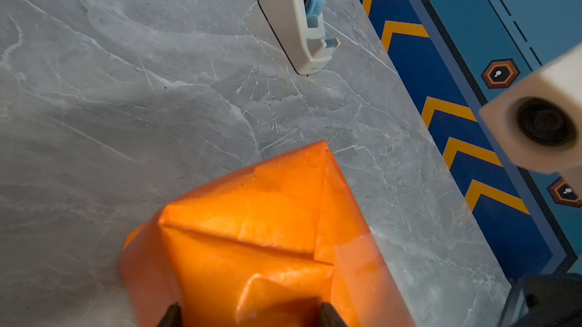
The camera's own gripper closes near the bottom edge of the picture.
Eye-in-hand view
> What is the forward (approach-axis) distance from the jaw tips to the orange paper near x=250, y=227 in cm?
1 cm.
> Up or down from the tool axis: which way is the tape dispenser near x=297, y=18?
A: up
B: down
A
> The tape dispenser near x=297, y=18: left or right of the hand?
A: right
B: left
A
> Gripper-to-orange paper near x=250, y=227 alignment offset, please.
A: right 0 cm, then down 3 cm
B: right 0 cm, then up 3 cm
B
